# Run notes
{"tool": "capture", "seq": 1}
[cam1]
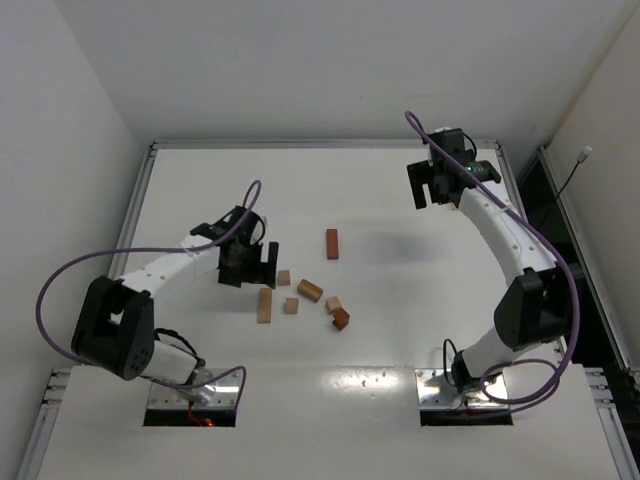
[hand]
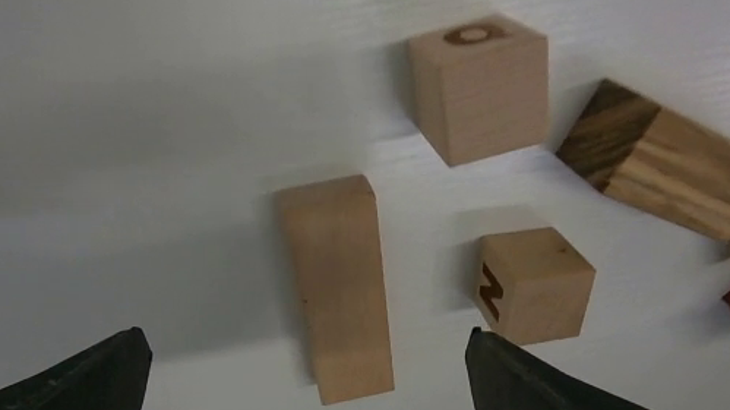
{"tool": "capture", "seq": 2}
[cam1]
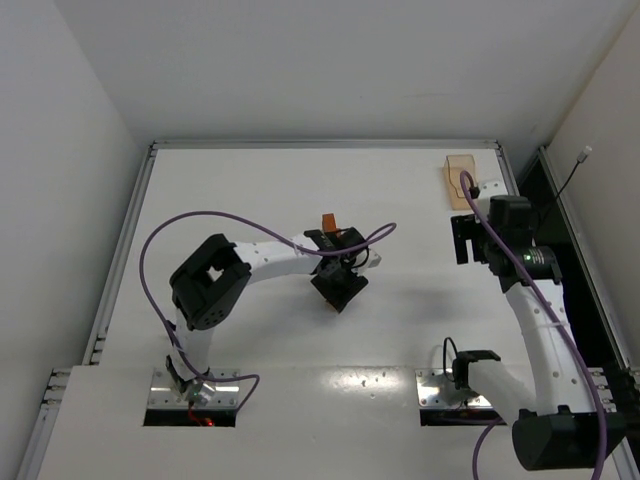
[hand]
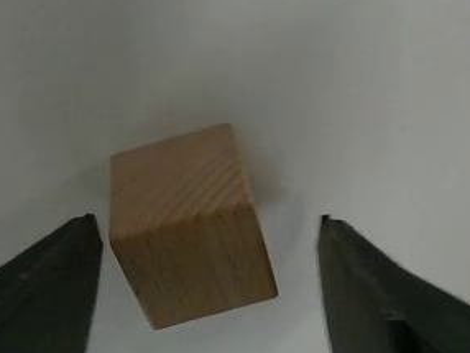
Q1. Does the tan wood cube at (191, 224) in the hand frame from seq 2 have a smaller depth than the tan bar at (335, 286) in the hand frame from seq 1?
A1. Yes

